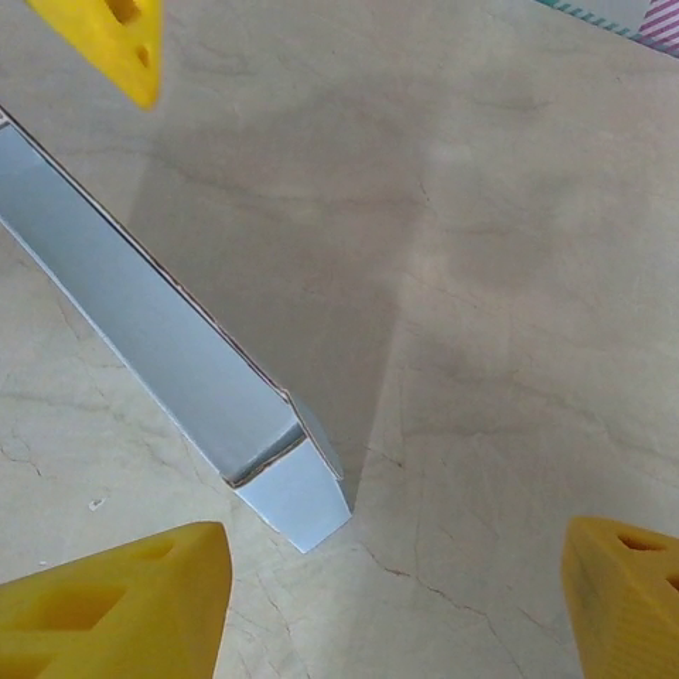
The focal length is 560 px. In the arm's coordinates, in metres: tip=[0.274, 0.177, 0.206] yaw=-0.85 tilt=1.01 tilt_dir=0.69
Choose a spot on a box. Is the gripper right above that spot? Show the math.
Box: pixel (256, 434)
Going straight down, the gripper lands at: (372, 632)
Offset right in the picture ≈ -0.038 m
Offset up in the picture ≈ 0.046 m
Picture right, in the arm's axes = (cos(yaw), sin(yaw)) = (cos(-0.85), sin(-0.85)) = (0.660, -0.751)
Picture up, in the arm's axes = (-sin(yaw), cos(yaw)) = (0.751, 0.660)
Move = offset right * picture right + offset up * picture up = -0.038 * (0.660, -0.751) + 0.046 * (0.751, 0.660) = (0.009, 0.059) m
Goal = tip + move = (0.274, 0.177) + (0.009, 0.059) = (0.283, 0.236) m
Length of the move = sqrt(0.009^2 + 0.059^2) = 0.060 m
Lined up (within 0.02 m)? 0.060 >= 0.02, so no
